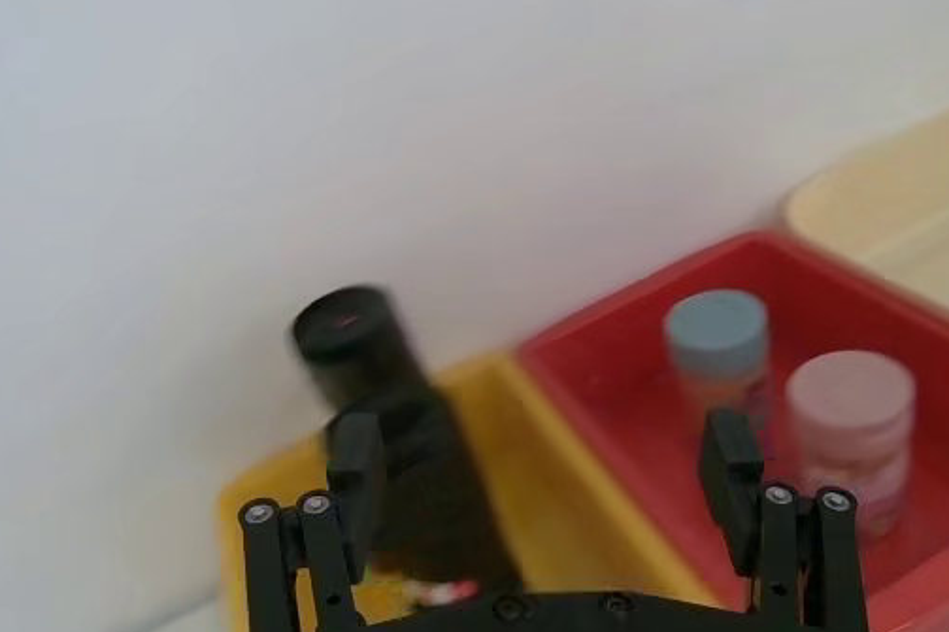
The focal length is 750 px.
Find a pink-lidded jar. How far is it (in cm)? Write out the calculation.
Location: (851, 399)
Endpoints: (799, 444), (910, 444)
Size in the image = 910 − 799 = 111 px
Actual size ≈ 4.6 cm
Distance = focal length × actual size ÷ size in the image = 750 × 4.6 ÷ 111 = 31.1 cm
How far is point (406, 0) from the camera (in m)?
0.35
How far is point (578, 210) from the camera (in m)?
0.44
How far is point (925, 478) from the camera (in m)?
0.37
